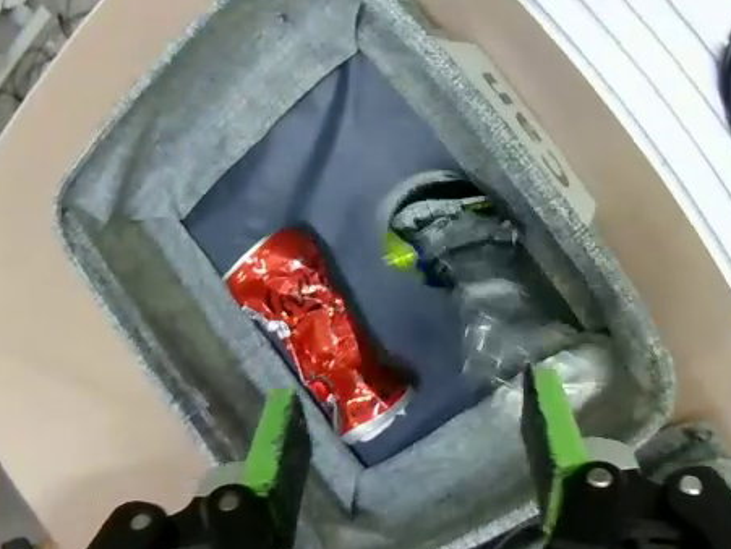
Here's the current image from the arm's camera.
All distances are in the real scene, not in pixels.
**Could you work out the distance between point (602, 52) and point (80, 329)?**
Close to 18.2 inches.

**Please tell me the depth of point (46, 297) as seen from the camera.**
I'd say 16.6 inches.

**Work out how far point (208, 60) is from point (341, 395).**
They're about 7.7 inches apart.

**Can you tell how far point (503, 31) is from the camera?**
I'd say 12.1 inches.

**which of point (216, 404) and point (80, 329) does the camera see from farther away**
It's point (80, 329).

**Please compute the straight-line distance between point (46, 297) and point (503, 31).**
Roughly 15.2 inches in a straight line.

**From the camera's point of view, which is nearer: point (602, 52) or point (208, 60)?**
I'd say point (208, 60).

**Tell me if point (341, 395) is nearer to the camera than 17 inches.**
yep

